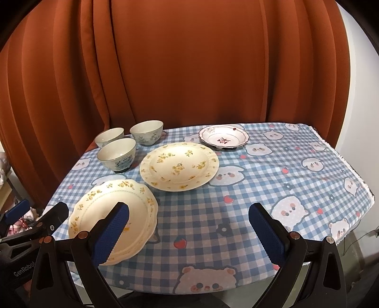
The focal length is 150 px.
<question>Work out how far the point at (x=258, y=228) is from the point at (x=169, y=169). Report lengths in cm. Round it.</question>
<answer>around 32 centimetres</answer>
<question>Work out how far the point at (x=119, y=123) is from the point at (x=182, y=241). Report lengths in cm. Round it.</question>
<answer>around 55 centimetres</answer>
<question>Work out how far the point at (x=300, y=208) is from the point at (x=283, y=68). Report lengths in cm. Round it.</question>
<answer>around 59 centimetres</answer>
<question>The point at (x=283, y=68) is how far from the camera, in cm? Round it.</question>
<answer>around 46 centimetres</answer>
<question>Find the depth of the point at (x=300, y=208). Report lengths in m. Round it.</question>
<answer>around 0.25 metres</answer>
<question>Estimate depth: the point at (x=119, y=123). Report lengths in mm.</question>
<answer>around 583 millimetres</answer>
